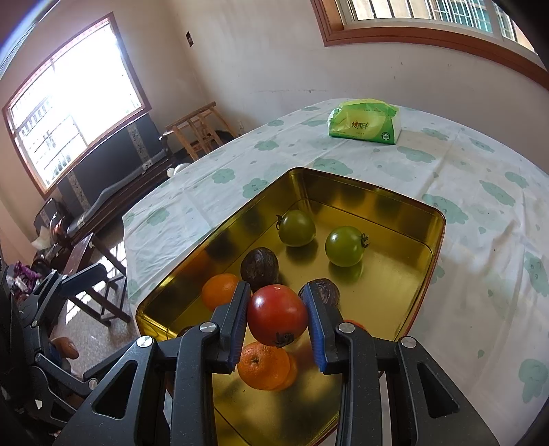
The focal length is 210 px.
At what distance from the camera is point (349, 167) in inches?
11.69

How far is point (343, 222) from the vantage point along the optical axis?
0.735 ft

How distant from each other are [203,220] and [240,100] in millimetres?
1779

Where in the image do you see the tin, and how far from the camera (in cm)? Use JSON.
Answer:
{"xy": [405, 202], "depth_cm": 16.0}

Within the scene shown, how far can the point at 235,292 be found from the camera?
4.13 inches

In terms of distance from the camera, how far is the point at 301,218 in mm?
203

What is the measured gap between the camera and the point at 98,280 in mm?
146

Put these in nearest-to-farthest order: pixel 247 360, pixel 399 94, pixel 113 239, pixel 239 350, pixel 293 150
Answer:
pixel 239 350 < pixel 247 360 < pixel 293 150 < pixel 399 94 < pixel 113 239

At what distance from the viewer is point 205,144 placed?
128.3cm

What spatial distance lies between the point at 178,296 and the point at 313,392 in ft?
0.492

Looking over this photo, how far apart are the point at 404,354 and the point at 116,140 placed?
278.0cm

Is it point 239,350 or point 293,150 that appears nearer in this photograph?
point 239,350

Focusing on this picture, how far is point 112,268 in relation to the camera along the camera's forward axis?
4.334 feet

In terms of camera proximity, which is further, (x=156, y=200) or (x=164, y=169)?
(x=164, y=169)

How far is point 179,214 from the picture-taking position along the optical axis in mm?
337

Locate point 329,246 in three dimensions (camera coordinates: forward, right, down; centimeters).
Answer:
(17.9, 4.7, 1.2)

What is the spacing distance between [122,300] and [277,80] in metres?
1.702

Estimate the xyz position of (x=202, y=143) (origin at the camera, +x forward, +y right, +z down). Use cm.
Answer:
(127.3, -49.0, -59.6)
